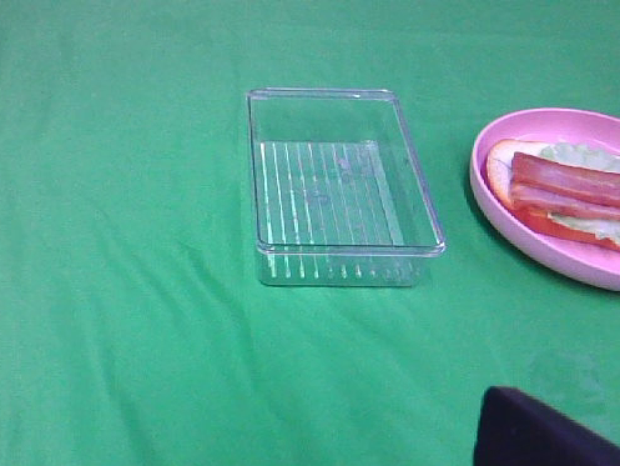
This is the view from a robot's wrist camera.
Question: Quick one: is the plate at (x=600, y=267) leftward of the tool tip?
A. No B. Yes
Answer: A. No

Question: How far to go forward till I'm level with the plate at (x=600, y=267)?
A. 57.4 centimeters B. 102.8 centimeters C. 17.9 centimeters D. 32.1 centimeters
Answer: D. 32.1 centimeters

